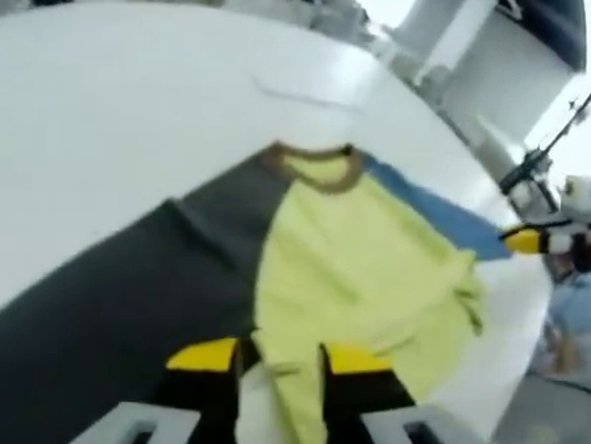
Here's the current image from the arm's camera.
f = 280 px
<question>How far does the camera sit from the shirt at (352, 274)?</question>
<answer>24.7 cm</answer>
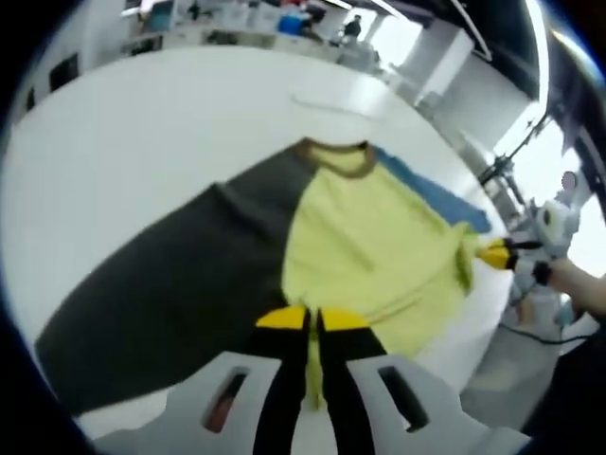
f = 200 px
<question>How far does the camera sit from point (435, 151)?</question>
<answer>52.8 cm</answer>
